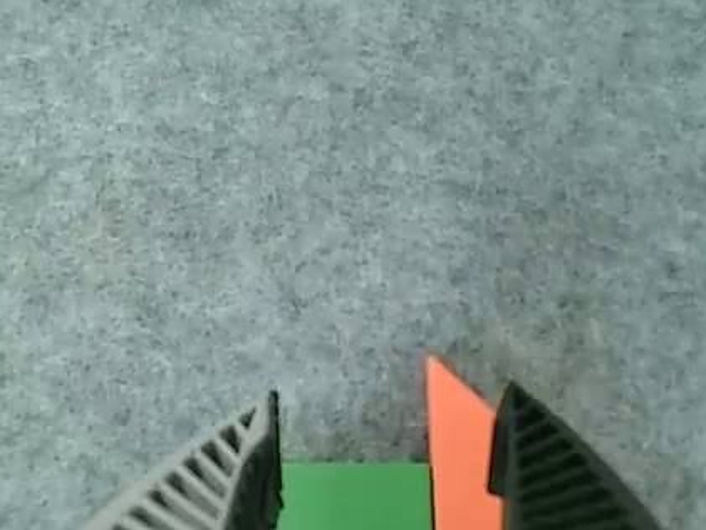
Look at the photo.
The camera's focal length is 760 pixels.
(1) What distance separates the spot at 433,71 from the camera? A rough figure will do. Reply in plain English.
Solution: It's roughly 22 cm from the lens.
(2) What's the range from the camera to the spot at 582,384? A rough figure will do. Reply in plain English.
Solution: About 19 cm from the camera.
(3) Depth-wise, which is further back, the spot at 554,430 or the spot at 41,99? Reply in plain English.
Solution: The spot at 41,99 is further.
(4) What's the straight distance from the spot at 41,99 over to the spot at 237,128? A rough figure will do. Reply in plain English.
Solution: Straight line: 5 cm.
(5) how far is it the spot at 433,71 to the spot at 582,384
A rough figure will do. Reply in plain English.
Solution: About 10 cm, straight-line.
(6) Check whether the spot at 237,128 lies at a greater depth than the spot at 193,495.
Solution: Yep.
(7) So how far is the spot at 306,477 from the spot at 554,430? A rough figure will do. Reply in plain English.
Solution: Looks like 7 cm.
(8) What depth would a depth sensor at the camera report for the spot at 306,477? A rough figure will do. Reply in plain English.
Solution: I'd estimate 17 cm.
